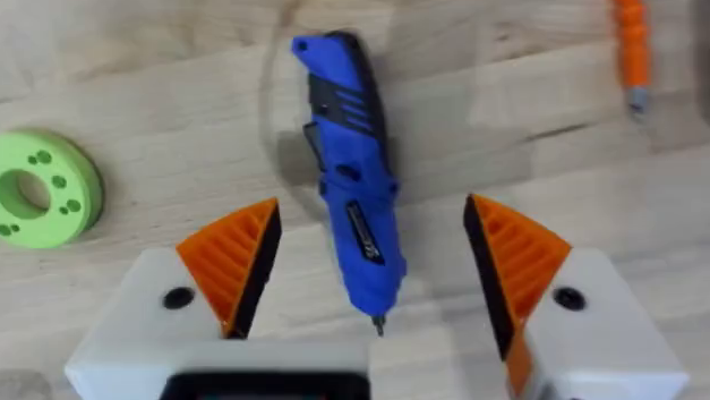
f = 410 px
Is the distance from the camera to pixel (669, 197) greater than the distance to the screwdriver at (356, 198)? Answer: Yes
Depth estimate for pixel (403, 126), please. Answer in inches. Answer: 12.0 inches
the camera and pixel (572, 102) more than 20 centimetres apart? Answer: Yes
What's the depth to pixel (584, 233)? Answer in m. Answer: 0.332 metres
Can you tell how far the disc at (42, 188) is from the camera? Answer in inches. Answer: 12.4 inches
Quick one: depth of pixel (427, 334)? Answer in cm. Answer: 36.0 centimetres
